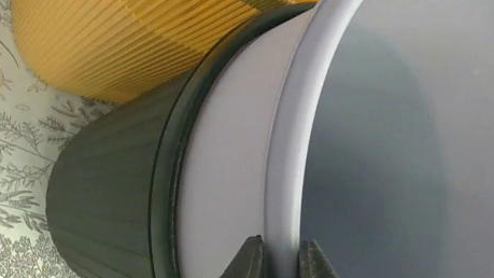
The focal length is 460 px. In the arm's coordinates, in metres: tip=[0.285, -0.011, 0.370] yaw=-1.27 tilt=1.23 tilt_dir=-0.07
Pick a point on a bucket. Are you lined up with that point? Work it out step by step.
Bucket: pixel (370, 143)
Going straight down, the gripper lands at: (189, 252)
Offset right in the picture ≈ 0.179 m
Offset up in the picture ≈ 0.092 m
Picture right, in the arm's axes = (cos(yaw), sin(yaw)) = (cos(-1.27), sin(-1.27)) = (0.296, -0.955)
Picture up, in the arm's axes = (-sin(yaw), cos(yaw)) = (0.955, 0.296)
Move = offset right * picture right + offset up * picture up = 0.179 * (0.296, -0.955) + 0.092 * (0.955, 0.296) = (0.141, -0.144) m
New position = tip + move = (0.285, -0.011) + (0.141, -0.144) = (0.426, -0.155) m
Distance to move = sqrt(0.141^2 + (-0.144)^2) = 0.202 m
Lined up (within 0.02 m)? 0.202 >= 0.02, so no
